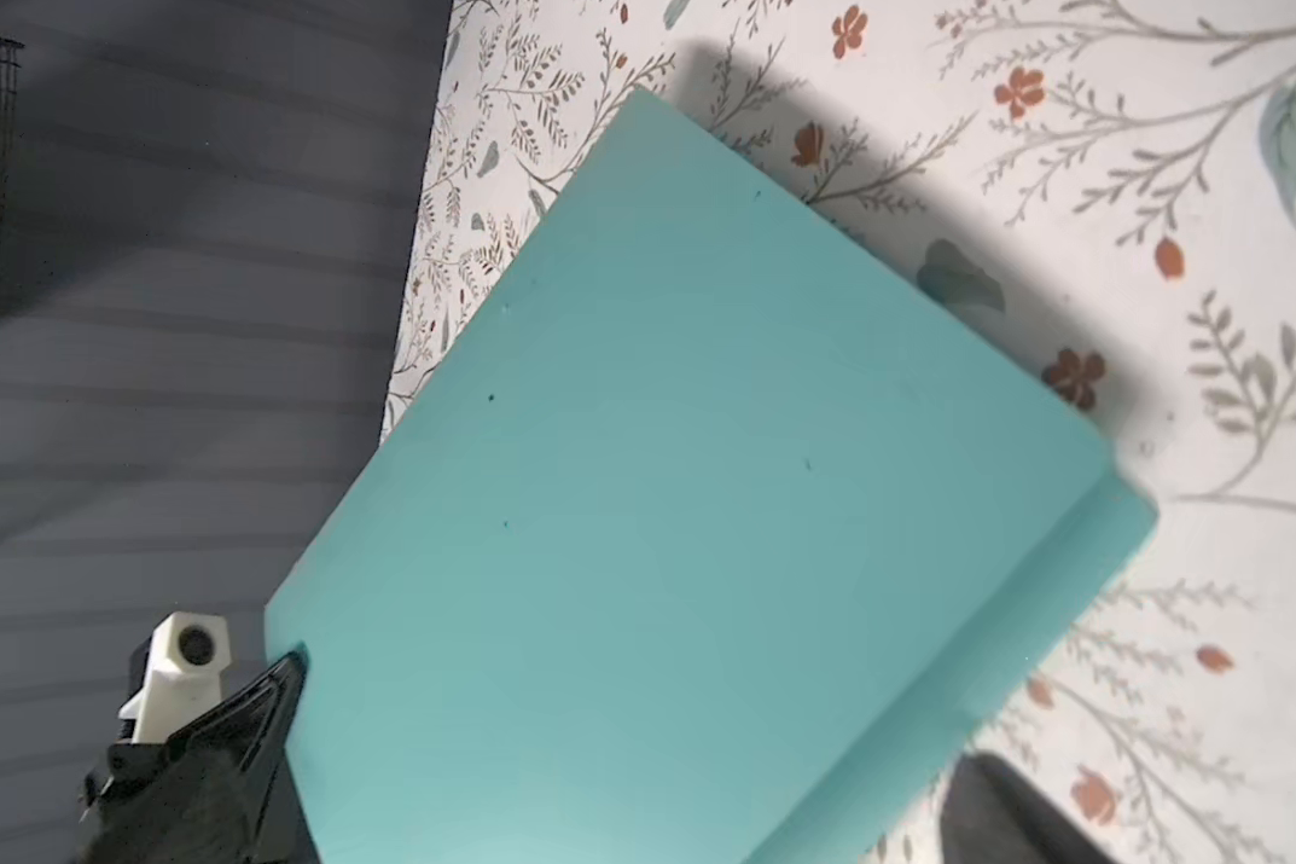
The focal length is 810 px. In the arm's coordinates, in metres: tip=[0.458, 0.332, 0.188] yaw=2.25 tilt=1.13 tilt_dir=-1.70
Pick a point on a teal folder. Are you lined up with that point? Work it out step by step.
Teal folder: at (727, 529)
Going straight down, the gripper lands at: (1199, 673)
Error right in the picture ≈ -0.102 m
Error up in the picture ≈ 0.033 m
Picture right, in the arm's axes = (cos(yaw), sin(yaw)) = (cos(2.25), sin(2.25)) = (-0.628, 0.778)
Picture up, in the arm's axes = (-sin(yaw), cos(yaw)) = (-0.778, -0.628)
Move = error right × picture right + error up × picture up = -0.102 × (-0.628, 0.778) + 0.033 × (-0.778, -0.628) = (0.038, -0.100) m
Goal = tip + move = (0.458, 0.332) + (0.038, -0.100) = (0.496, 0.232) m
Distance to move = √(0.038² + (-0.100)²) = 0.107 m
Lined up (within 0.02 m)? 0.107 ≥ 0.02, so no
